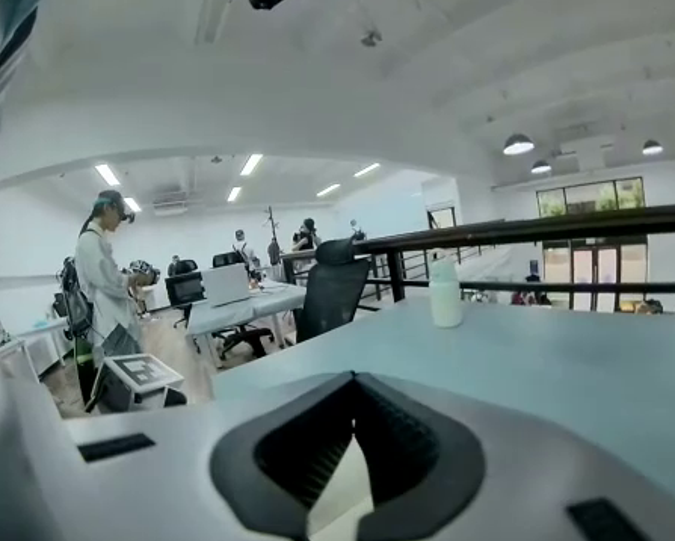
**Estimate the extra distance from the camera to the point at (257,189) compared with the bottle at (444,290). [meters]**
About 5.02 meters.

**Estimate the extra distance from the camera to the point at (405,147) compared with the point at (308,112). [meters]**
About 0.91 meters.

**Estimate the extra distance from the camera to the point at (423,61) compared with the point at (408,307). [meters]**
About 1.61 meters.

